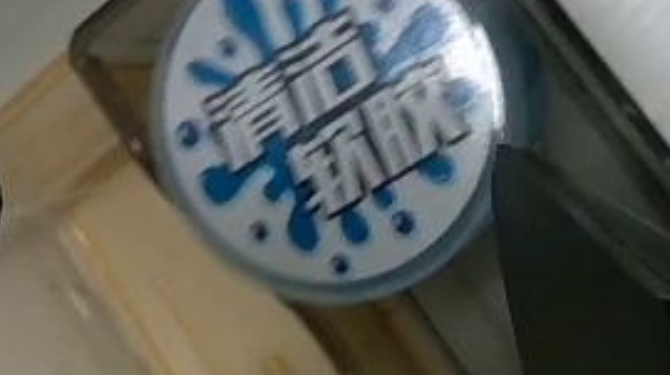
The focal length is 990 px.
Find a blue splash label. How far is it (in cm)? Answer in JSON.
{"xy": [331, 93], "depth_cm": 16.3}
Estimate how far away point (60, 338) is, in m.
0.275
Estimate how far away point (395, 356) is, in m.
0.233
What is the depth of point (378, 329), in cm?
23.4
